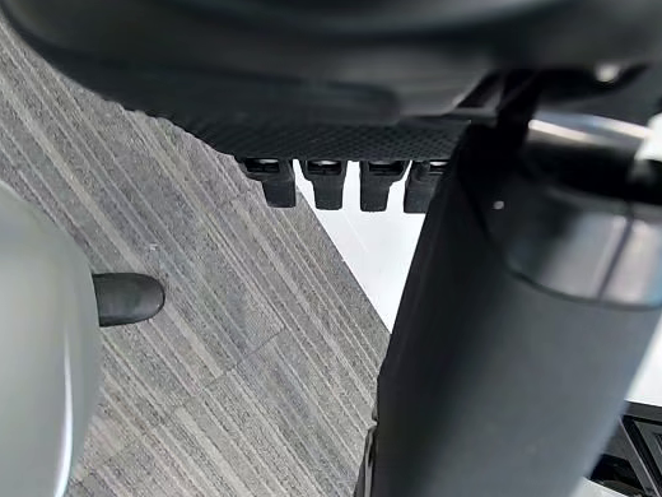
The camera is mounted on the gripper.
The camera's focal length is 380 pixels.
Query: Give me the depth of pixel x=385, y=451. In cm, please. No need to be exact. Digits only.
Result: 7
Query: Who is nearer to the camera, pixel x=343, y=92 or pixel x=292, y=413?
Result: pixel x=343, y=92
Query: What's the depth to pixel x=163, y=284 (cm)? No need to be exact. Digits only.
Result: 57
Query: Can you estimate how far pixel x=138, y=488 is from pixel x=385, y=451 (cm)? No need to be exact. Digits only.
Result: 62
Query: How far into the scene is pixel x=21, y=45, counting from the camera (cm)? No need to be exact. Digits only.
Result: 56
